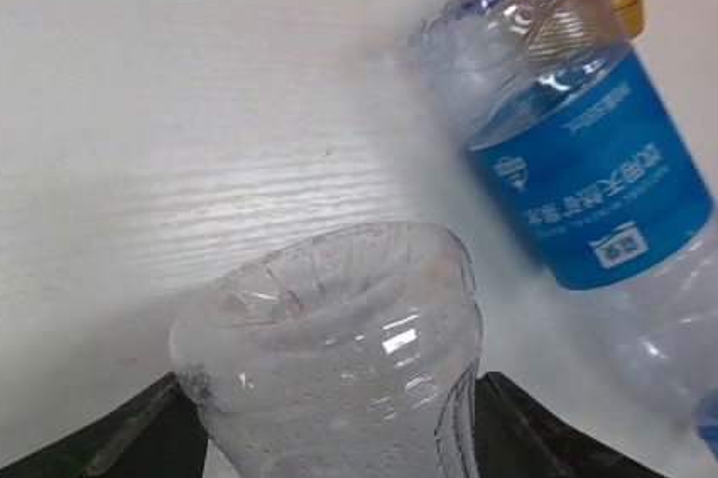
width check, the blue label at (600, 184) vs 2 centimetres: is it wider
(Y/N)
Y
